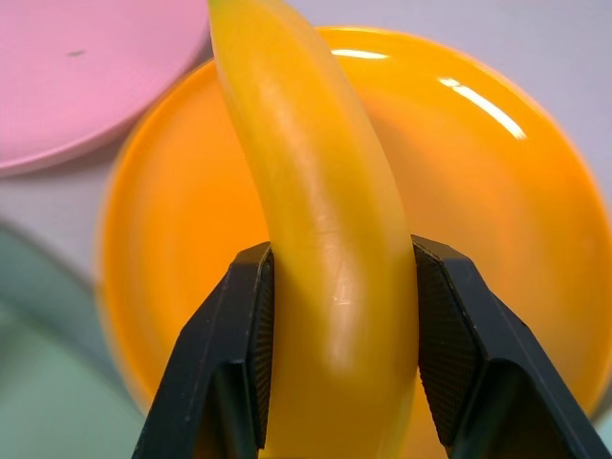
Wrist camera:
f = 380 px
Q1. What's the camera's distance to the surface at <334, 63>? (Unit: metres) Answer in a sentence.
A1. From where the picture was taken, the surface at <334, 63> is about 0.096 m away.

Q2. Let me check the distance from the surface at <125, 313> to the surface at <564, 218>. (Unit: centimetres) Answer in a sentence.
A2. The vector from the surface at <125, 313> to the surface at <564, 218> has a length of 18.7 cm.

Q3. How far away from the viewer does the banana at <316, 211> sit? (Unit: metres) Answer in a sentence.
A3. In camera coordinates, the banana at <316, 211> has a depth of 0.082 m.

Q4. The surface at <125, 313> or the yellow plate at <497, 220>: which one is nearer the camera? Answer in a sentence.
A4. In the depth comparison of the surface at <125, 313> and the yellow plate at <497, 220>, the closer one is the surface at <125, 313>.

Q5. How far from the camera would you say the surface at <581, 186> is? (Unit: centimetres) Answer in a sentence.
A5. The surface at <581, 186> is at a depth of 16.5 cm.

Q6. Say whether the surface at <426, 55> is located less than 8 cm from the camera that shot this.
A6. No.

